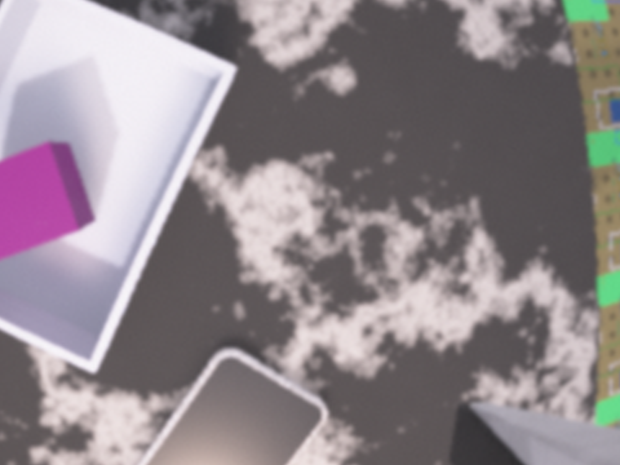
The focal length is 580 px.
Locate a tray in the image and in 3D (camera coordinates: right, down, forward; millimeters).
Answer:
(114, 151), at (-100, -43, 285)

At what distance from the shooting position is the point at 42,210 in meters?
0.241

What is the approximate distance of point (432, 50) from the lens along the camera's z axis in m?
0.312

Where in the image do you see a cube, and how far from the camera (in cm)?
(32, 197), 24.0 cm

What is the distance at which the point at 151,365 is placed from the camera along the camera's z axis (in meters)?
0.306

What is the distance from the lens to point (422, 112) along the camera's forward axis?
31.5cm
